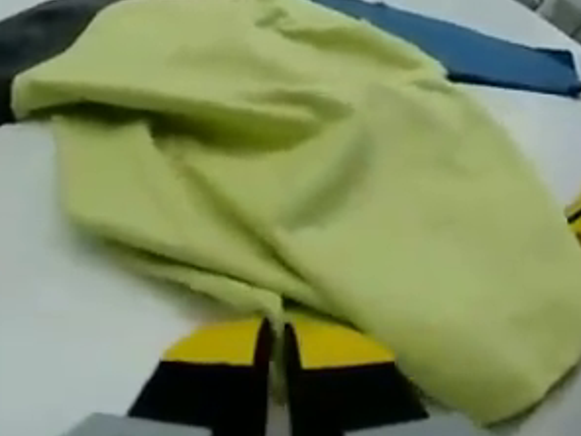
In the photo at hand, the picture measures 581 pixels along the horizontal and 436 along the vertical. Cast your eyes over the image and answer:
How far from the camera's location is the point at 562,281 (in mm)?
154

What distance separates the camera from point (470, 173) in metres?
0.20

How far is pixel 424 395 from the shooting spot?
13.4 centimetres

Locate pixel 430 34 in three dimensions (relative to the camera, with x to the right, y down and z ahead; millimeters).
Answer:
(142, -176, 363)

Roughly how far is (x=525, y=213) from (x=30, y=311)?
21.9 cm

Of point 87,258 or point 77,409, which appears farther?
point 87,258

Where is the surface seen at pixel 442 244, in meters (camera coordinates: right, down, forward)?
(0.064, 0.013, 0.166)

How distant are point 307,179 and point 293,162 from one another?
0.050 feet

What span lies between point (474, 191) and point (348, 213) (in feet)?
0.24

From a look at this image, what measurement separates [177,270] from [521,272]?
0.14 m

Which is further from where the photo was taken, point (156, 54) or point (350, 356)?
point (156, 54)

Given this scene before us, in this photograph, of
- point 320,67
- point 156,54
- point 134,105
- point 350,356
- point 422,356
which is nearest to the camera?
point 350,356

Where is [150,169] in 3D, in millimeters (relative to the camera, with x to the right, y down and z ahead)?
(-59, -19, 167)

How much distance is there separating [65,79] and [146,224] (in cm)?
9.9

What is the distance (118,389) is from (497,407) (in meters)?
0.13

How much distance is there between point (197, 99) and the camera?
0.18 m

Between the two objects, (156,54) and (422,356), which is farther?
(156,54)

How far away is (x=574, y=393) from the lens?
0.471 ft

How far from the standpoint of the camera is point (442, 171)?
0.662 feet

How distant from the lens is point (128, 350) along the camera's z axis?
0.13 m

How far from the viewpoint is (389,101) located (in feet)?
0.72

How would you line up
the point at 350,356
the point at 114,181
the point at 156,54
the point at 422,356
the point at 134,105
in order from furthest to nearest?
the point at 156,54 → the point at 134,105 → the point at 114,181 → the point at 422,356 → the point at 350,356

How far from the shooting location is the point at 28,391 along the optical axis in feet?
0.35
